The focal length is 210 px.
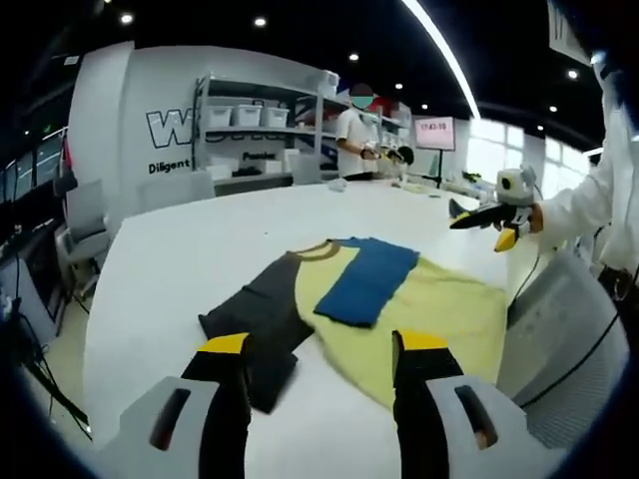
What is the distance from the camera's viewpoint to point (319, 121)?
2.444 metres

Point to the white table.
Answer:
(180, 259)

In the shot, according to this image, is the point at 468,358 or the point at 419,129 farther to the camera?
the point at 419,129

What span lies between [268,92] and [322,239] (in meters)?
2.526

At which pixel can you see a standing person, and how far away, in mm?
[354,140], 1630 mm

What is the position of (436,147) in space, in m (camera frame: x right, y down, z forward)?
(1.172, -0.957, 1.825)

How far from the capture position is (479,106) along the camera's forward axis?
3121 mm

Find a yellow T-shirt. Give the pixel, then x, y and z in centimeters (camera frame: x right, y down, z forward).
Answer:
[439,319], at (17.9, 12.4, 27.5)

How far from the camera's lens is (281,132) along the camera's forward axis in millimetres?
2336

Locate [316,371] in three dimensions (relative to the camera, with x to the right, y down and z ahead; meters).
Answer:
(-0.009, 0.147, 0.201)

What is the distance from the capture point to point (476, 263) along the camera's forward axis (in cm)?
44.0

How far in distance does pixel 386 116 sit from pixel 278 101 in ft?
8.781

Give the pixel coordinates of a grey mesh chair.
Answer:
(564, 339)

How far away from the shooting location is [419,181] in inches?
83.09

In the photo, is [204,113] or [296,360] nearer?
[296,360]

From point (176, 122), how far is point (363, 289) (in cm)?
274.5

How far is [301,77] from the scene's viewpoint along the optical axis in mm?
2735

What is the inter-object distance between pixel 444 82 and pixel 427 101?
1126 mm

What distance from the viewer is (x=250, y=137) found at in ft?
8.378

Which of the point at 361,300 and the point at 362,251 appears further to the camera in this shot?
the point at 362,251

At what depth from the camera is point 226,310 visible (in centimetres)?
27.7
